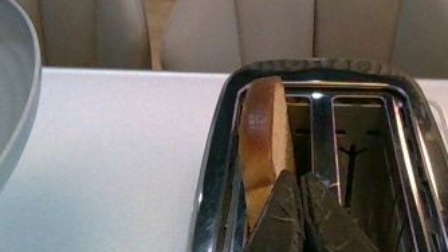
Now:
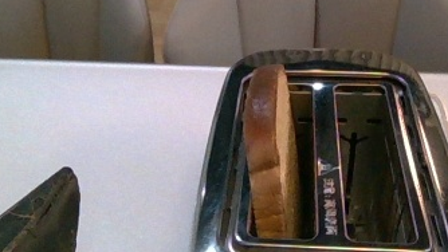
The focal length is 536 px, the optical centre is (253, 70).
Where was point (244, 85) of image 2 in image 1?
[241, 97]
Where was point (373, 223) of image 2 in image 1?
[373, 235]
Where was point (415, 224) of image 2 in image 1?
[415, 243]
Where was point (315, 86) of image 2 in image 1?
[313, 97]
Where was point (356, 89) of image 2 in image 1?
[354, 100]
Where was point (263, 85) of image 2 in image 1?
[259, 99]
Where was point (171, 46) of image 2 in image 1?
[168, 51]
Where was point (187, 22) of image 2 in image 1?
[184, 27]
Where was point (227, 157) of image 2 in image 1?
[222, 172]
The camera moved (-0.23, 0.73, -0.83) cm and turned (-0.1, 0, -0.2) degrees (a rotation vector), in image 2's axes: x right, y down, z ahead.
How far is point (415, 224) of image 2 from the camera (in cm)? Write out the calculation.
Match in image 1: (415, 243)
Lens distortion: small
Without the rotation = (415, 243) rotated by (0.1, 0, 0.2) degrees = (414, 243)
Disparity in y = 243 - 224 = 19 px
Pixels from centre = 243 - 70 = 173 px
Depth = (focal length · move down - pixels from centre · move ahead) / disparity = (536 · 0.73 - 173 · (-0.83)) / 19 = (391.28 - (-143.59)) / 19 = 534.87 / 19 = 28.2 cm
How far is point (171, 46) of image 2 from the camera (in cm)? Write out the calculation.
Match in image 1: (168, 51)
Lens distortion: small
Without the rotation = (168, 51) rotated by (0.1, 0, 0.2) degrees = (168, 50)
Disparity in y = 50 - 46 = 4 px, too small to triangulate
Depth by eye ≈ 81.9 cm
